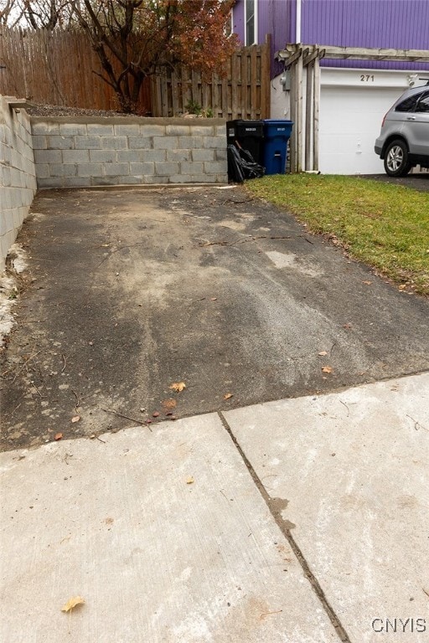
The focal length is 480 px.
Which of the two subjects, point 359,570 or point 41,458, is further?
point 41,458

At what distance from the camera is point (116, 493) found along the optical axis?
2.36 metres

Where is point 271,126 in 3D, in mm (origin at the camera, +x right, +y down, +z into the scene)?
(1231, -4195, 10227)

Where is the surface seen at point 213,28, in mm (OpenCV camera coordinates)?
(-27, -6360, 10359)

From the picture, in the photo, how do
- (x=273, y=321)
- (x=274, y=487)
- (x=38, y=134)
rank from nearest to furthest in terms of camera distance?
1. (x=274, y=487)
2. (x=273, y=321)
3. (x=38, y=134)

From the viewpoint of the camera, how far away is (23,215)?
6.47 metres

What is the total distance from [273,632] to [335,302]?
327 centimetres

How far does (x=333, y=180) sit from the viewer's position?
1018 centimetres

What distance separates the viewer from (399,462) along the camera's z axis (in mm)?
2562

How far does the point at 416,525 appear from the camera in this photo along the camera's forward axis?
7.07 ft

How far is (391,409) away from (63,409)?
6.84 feet

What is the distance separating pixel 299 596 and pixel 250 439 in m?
0.99

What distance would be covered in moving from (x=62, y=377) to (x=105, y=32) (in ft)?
36.8

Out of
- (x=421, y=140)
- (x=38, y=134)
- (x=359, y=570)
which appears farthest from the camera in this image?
(x=421, y=140)

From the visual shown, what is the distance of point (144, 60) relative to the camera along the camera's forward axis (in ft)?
37.2

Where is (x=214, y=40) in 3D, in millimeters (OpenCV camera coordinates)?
(-9, -6225, 10562)

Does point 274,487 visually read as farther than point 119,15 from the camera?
No

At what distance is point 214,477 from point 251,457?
26cm

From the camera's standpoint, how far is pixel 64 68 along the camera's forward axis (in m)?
11.6

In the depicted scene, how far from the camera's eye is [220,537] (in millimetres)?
2105

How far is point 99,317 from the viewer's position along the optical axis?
414 centimetres

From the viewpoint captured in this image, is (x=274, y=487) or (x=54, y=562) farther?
(x=274, y=487)

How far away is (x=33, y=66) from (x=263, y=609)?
42.2 feet
